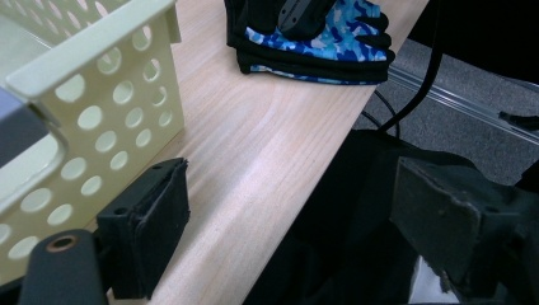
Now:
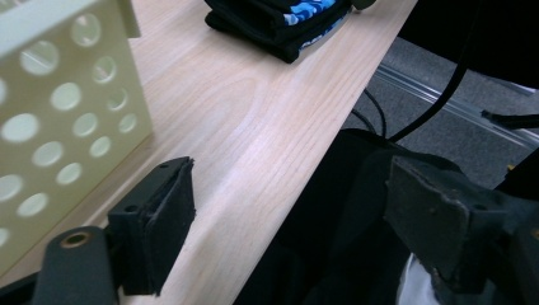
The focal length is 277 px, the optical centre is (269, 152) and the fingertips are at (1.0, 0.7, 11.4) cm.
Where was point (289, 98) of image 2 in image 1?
[306, 96]
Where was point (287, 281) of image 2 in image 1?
[304, 271]
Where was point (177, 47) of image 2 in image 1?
[203, 52]
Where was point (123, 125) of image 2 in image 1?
[162, 119]
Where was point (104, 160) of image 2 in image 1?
[146, 150]
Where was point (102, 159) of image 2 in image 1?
[144, 149]
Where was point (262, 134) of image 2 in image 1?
[282, 128]
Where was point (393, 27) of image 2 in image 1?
[400, 33]
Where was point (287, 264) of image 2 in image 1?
[304, 256]
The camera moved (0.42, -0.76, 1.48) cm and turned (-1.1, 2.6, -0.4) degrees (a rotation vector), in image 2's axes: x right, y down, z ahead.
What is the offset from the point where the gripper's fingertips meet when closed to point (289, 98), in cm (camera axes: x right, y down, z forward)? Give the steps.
Same point in image 1: (306, 96)
Lens distortion: small
Corrected for the turn = (306, 96) rotated by (1.1, -2.6, 0.4) degrees = (294, 91)
Shift in y = 91 - 98 = -7 px, too small to triangulate
Estimated depth ≈ 17.2 cm
Right of the camera = (x - centre x) * depth / focal length = (289 - 269) * 17.2 / 277 = 1.2 cm
Down from the camera = (y - centre y) * depth / focal length = (98 - 152) * 17.2 / 277 = -3.4 cm
Offset = (right, down, depth) - fingertips = (1.2, -3.4, 17.2) - (1.0, 0.7, 11.4) = (0.2, -4.1, 5.8) cm
Between the fingers? no
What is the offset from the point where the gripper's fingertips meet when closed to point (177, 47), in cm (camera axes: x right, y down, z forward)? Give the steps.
Same point in image 1: (203, 52)
Lens distortion: small
Corrected for the turn = (203, 52) rotated by (1.1, -2.6, 0.4) degrees = (190, 44)
Shift in x = 190 - 177 = 13 px
Pixels from centre = 190 - 269 = -79 px
Depth = (focal length * move right - pixels from centre * move ahead) / shift = (277 * 0.42 - (-79) * 1.48) / 13 = (116.34 - (-116.92)) / 13 = 233.26 / 13 = 17.9 cm
Right of the camera = (x - centre x) * depth / focal length = (177 - 269) * 17.9 / 277 = -5.9 cm
Down from the camera = (y - centre y) * depth / focal length = (47 - 152) * 17.9 / 277 = -6.8 cm
Offset = (right, down, depth) - fingertips = (-5.9, -6.8, 17.9) - (1.0, 0.7, 11.4) = (-6.9, -7.5, 6.5) cm
Between the fingers? no
